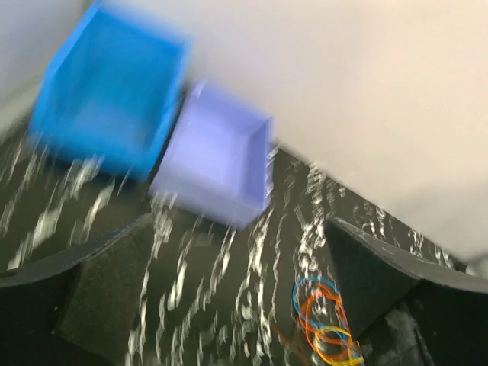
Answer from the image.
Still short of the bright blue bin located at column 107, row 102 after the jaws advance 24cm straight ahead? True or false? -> True.
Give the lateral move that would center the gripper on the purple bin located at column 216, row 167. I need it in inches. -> left 2.0
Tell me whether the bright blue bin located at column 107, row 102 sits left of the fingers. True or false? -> True.
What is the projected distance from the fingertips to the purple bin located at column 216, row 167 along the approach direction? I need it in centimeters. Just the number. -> 28.4
